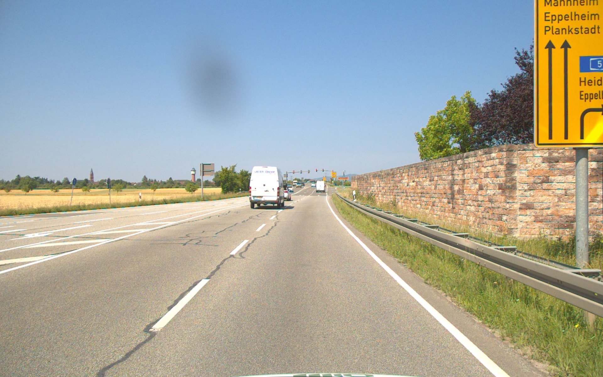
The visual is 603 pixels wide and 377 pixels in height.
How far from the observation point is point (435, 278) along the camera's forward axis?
8596 millimetres

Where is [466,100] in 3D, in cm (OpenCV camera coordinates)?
(706, -359, 2238)

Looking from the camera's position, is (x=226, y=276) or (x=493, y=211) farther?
(x=493, y=211)

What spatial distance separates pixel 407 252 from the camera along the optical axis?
11.5 metres

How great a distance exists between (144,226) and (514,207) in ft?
40.1

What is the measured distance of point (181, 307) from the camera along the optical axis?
20.9ft

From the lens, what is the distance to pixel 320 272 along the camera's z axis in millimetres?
9182

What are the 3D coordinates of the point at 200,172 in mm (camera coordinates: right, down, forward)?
(-16194, -1945, 77801)

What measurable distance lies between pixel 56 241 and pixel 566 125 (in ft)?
39.5

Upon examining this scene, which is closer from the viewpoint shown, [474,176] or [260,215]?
[474,176]

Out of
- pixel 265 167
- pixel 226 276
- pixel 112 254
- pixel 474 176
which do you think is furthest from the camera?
pixel 265 167

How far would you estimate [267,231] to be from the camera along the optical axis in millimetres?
17238

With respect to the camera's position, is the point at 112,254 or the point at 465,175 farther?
the point at 465,175

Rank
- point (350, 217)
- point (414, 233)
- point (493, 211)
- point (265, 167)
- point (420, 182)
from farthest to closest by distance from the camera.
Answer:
point (265, 167) > point (350, 217) > point (420, 182) > point (493, 211) > point (414, 233)

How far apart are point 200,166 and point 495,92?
62443 mm

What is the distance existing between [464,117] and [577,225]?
9536 mm

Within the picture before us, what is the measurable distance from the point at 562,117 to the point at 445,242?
284cm

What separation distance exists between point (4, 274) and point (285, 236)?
320 inches

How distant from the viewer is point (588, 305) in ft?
15.2

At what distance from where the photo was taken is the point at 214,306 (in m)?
6.45

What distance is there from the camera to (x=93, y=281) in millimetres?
7916

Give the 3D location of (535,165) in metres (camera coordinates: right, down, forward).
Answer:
(5.65, -0.46, 12.48)

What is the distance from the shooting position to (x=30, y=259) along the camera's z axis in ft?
32.7
